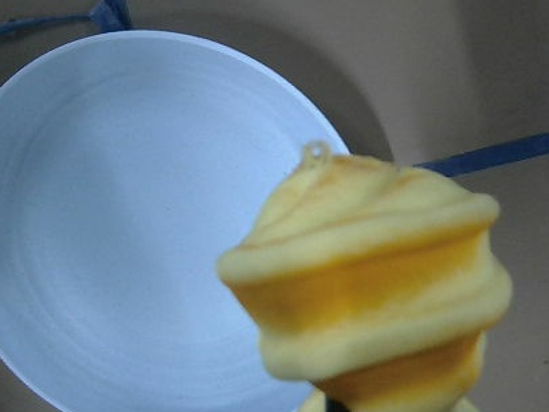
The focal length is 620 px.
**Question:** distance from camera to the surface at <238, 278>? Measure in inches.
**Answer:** 4.9 in

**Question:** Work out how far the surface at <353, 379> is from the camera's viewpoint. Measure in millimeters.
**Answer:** 126 mm

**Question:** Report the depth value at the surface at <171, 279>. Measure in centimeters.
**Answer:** 32.2 cm

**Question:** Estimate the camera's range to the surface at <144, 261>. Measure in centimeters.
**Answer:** 32.1 cm

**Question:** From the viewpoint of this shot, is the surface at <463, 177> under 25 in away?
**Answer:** yep

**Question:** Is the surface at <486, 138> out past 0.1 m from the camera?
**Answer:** yep

